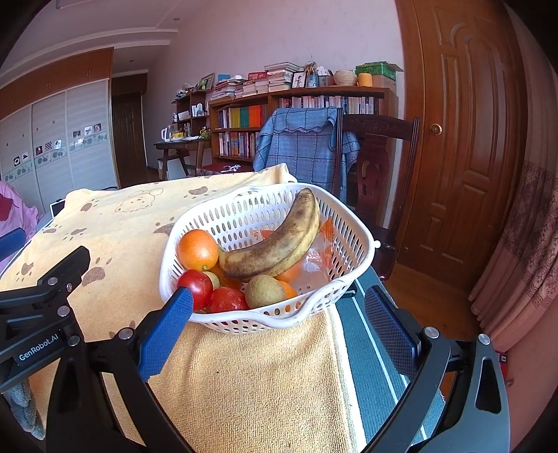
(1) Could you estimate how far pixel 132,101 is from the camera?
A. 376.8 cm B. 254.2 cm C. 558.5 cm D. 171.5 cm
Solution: A.
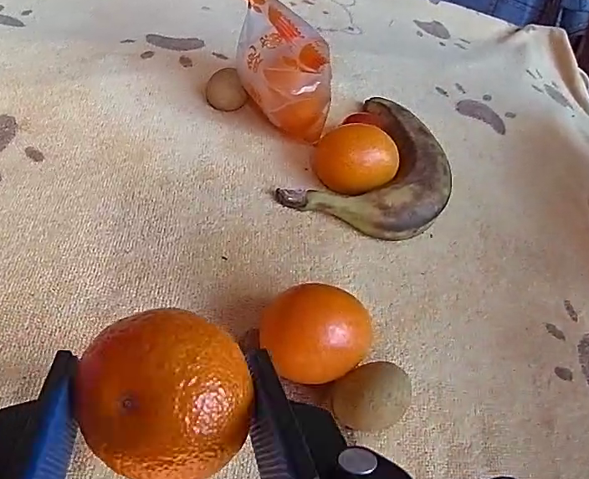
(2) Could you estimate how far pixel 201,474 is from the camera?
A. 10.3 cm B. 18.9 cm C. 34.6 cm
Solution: A.
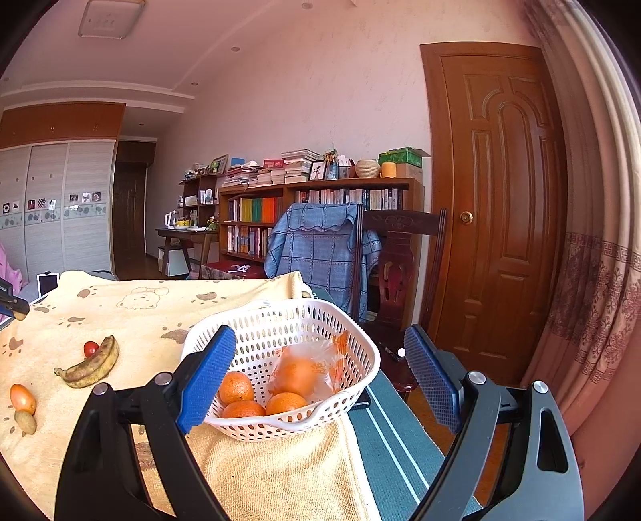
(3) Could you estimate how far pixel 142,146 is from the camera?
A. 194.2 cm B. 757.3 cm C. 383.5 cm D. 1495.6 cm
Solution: C.
